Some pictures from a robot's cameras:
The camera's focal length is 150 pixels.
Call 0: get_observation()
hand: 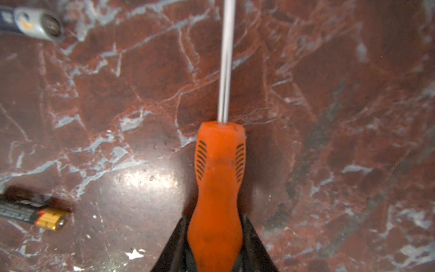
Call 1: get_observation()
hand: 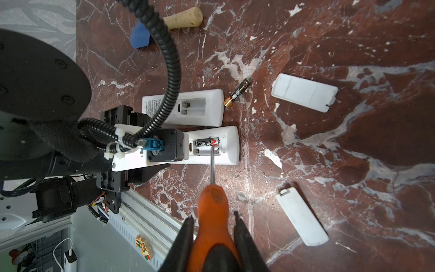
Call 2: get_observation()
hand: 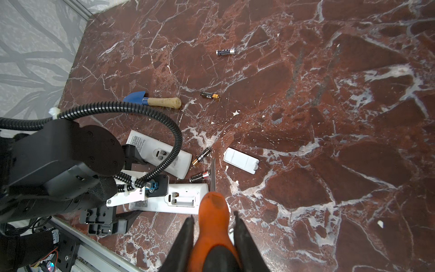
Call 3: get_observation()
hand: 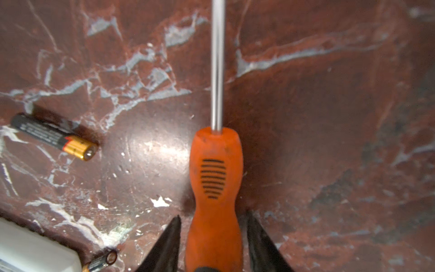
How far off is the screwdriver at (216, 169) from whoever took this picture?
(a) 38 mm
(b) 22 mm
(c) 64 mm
(c)
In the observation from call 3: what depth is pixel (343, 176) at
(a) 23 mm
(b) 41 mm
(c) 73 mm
(c)
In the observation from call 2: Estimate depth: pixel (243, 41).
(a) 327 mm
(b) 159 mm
(a)
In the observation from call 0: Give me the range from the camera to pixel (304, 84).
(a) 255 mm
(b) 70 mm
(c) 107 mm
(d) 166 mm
(b)
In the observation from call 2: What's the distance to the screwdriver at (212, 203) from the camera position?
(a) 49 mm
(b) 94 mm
(b)
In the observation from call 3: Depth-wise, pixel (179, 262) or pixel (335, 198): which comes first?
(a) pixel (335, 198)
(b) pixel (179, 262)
(a)
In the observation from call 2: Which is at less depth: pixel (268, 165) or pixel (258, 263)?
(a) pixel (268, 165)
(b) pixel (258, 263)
(b)
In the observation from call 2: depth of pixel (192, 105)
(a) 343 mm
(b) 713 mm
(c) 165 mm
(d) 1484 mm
(a)
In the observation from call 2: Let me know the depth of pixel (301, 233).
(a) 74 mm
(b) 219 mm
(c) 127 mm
(b)
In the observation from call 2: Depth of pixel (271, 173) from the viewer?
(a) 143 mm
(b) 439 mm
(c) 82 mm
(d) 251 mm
(d)
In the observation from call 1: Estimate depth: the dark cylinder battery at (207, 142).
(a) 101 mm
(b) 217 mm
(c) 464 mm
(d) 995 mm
(b)
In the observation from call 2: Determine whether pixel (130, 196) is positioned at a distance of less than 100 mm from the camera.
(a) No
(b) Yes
(a)
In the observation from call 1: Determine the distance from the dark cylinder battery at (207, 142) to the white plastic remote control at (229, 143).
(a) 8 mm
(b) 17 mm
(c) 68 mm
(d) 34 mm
(d)
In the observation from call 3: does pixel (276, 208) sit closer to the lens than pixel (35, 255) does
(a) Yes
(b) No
(a)
